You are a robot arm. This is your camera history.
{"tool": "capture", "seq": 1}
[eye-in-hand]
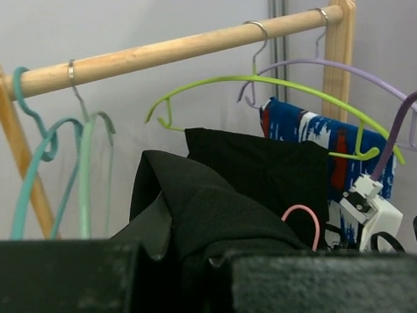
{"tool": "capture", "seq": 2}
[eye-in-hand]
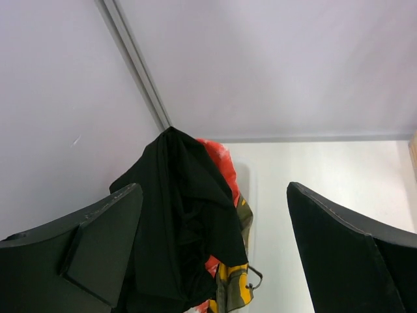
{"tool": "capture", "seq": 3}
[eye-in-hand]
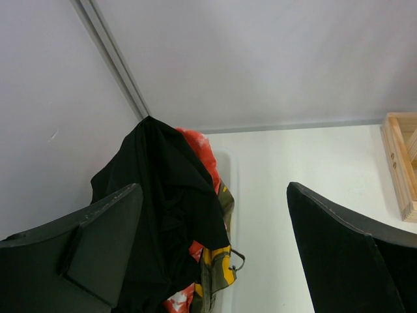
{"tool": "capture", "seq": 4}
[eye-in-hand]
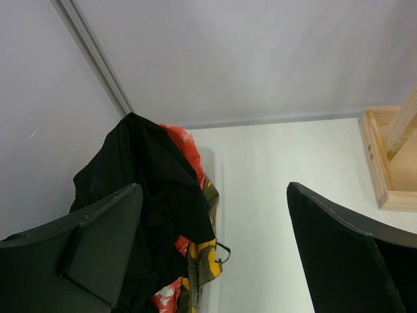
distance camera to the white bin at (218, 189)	45 cm
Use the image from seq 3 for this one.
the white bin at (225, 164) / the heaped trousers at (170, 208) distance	31 cm
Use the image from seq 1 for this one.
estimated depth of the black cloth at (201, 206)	9 cm
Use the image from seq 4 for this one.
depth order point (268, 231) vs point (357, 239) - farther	Point (268, 231)
